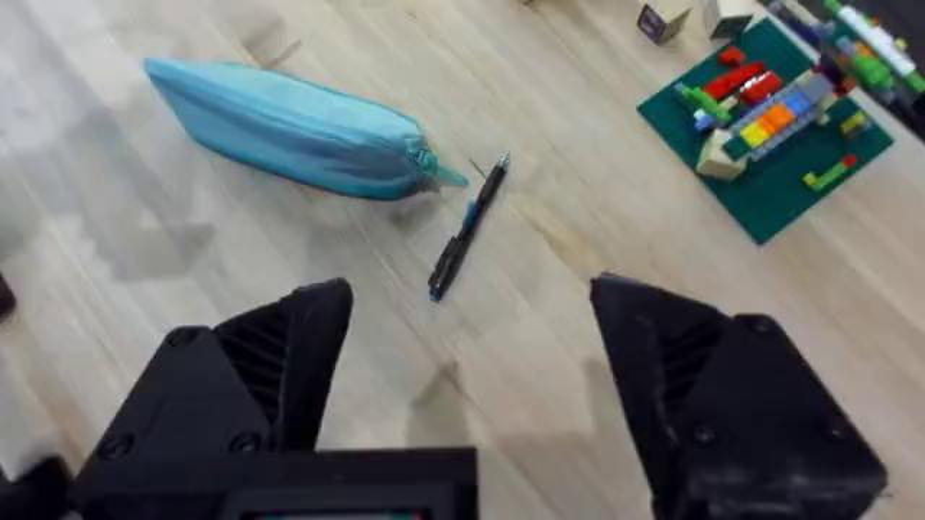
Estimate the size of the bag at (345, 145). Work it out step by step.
Physical span ≈ 26.3 cm
Endpoints: (157, 85), (465, 183)
Span in the image = √((465 − 157)² + (183 − 85)²) = 323 px
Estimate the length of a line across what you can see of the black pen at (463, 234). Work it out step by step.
Physical span ≈ 14.0 cm
Endpoints: (431, 299), (503, 156)
Span in the image = √((503 − 431)² + (299 − 156)²) = 160 px
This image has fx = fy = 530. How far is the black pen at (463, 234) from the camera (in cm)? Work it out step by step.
Depth = focal length × physical span / span in the image = 530 × 14.0 / 160 = 46.4 cm
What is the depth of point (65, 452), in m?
0.417
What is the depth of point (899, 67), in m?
0.369
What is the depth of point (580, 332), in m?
0.431
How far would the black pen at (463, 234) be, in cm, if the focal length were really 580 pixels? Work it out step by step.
Depth = focal length × physical span / span in the image = 580 × 14.0 / 160 = 50.8 cm
